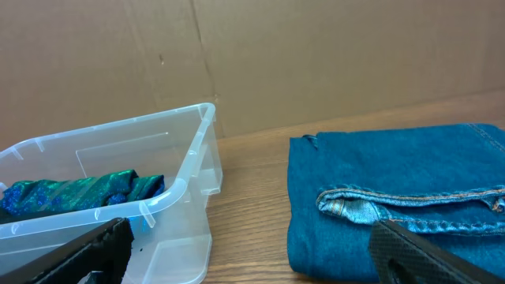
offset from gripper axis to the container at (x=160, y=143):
left 17 centimeters and down 13 centimeters
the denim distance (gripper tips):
30 centimeters
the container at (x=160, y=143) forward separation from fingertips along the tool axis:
36 centimeters
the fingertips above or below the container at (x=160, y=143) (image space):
below
